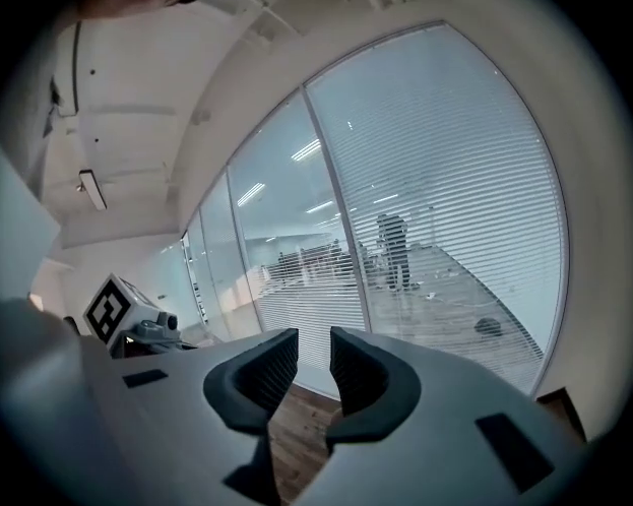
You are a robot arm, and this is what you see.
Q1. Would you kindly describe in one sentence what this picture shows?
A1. A fisheye view past a gripper with two black fingers shows a room with a wood-look floor, a large glass partition with blinds, and a cube with a black and white marker on the left.

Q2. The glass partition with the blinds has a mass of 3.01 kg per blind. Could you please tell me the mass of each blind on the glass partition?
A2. 3.01 kg

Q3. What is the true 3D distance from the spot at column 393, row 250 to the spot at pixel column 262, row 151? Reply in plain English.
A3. The distance is about 118.0 centimeters.

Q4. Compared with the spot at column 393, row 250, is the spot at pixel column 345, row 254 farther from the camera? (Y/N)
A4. Y.

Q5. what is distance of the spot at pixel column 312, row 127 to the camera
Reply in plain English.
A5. The depth is 79.6 centimeters.

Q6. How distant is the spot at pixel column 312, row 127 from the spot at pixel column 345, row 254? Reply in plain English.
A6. Looks like 80.8 centimeters.

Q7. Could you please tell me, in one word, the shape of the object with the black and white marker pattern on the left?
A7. Cube

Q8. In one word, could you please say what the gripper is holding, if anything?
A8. Nothing

